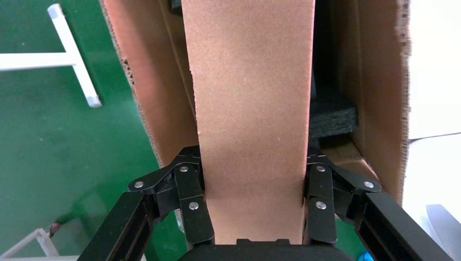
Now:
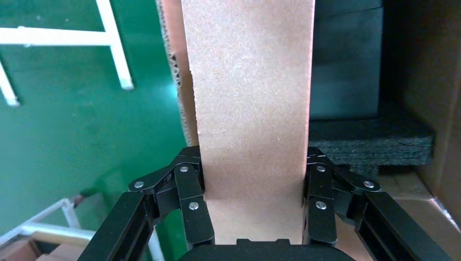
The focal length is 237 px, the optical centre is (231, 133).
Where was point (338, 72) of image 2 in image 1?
hidden
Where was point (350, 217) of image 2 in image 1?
on the gripper
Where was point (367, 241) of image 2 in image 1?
on the gripper
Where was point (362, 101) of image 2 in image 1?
hidden
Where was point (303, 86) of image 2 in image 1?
moved
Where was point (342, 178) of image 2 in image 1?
on the gripper
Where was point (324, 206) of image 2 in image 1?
on the gripper
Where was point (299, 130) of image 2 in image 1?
moved
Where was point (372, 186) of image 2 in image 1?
on the gripper
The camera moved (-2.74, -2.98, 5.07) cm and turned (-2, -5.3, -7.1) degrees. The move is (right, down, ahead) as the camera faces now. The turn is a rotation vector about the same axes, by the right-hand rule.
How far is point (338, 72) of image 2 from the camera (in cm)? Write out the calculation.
Match in image 1: hidden, so can't triangulate
Estimated depth: about 39.0 cm
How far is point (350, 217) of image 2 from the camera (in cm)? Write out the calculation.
Match in image 1: it moves with the camera, so can't triangulate
Estimated depth: about 11.8 cm
